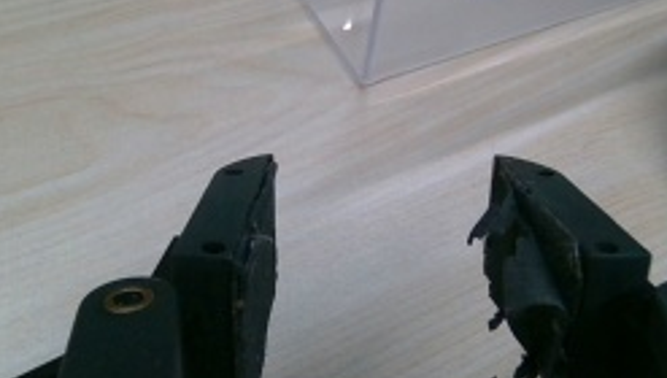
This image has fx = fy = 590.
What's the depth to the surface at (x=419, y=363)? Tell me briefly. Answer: That's 13.7 cm.
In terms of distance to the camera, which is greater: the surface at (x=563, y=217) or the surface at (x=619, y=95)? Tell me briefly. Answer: The surface at (x=619, y=95) is the more distant one.
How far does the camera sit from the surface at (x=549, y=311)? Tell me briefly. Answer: The camera is 8.0 cm from the surface at (x=549, y=311).
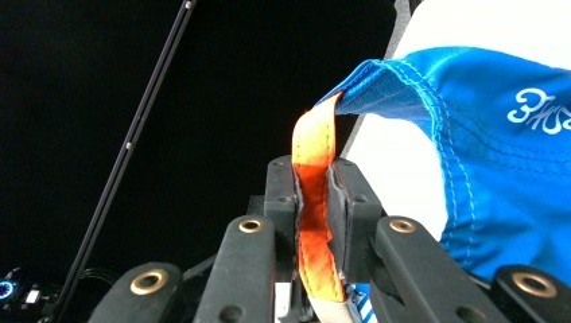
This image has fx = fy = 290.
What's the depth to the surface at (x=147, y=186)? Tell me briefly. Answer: That's 111.7 cm.
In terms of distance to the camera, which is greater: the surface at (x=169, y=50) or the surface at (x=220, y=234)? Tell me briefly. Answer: The surface at (x=220, y=234) is the more distant one.
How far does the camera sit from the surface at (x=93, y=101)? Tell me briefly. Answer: The camera is 98.0 cm from the surface at (x=93, y=101).
